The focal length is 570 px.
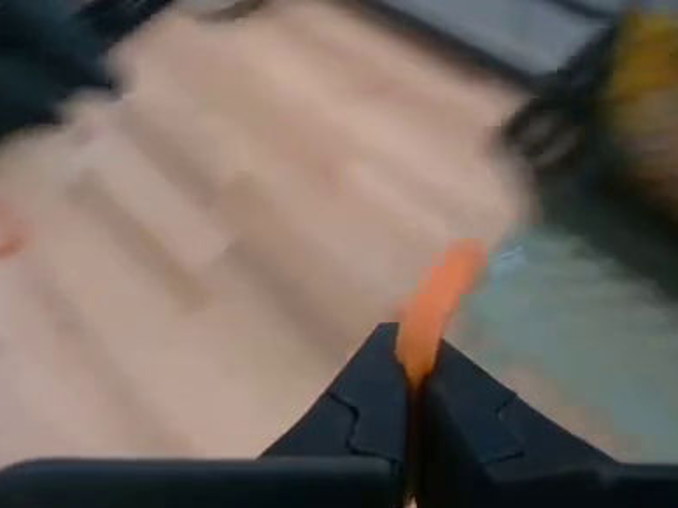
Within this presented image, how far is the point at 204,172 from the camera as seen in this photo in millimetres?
508

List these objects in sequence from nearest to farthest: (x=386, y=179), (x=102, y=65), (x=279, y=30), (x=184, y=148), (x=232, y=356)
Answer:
1. (x=102, y=65)
2. (x=232, y=356)
3. (x=386, y=179)
4. (x=184, y=148)
5. (x=279, y=30)

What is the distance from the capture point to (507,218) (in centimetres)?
42.6

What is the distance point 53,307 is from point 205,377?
0.511 ft

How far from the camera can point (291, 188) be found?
481 mm

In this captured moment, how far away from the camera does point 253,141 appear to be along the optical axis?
0.515 metres

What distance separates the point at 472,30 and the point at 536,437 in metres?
0.504

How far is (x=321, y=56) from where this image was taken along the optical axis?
551 mm

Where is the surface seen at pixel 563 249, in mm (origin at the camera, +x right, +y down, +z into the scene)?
(96, -2, 241)

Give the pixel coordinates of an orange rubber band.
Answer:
(435, 302)

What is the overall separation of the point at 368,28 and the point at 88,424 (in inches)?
16.89

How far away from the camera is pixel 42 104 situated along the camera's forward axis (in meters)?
0.205

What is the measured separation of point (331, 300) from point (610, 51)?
0.259 m

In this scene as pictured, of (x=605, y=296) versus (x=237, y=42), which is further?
(x=237, y=42)

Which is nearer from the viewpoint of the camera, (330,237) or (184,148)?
(330,237)

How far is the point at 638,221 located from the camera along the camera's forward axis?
9.40 inches

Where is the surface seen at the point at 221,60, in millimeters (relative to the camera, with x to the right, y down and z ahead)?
(-119, -197, 578)

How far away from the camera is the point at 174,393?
413mm
